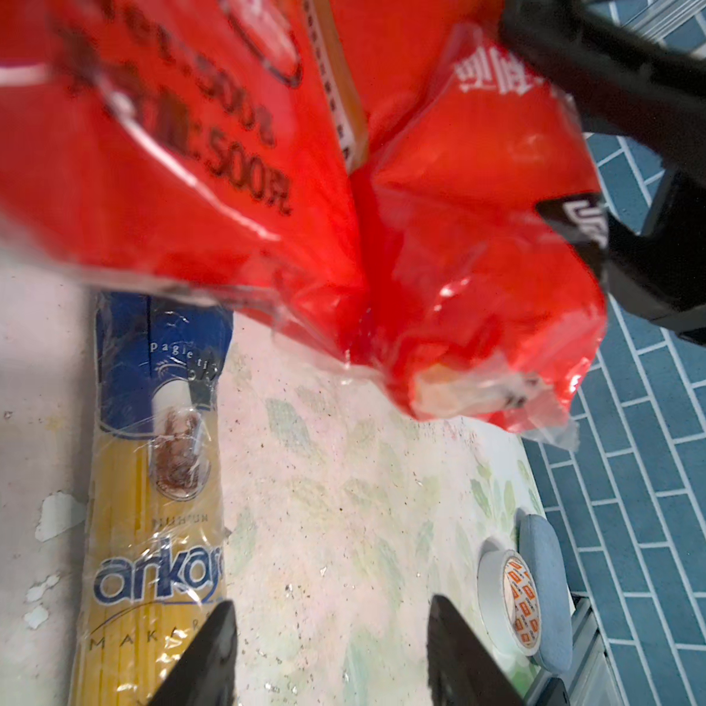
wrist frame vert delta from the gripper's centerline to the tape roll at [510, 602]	down 29 cm
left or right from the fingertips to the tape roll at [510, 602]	right
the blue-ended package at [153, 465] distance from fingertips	12 cm
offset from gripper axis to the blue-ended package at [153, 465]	left 8 cm / down 3 cm
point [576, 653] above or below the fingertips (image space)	below
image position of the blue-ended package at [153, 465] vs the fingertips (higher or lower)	higher
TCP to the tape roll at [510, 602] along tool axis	20 cm
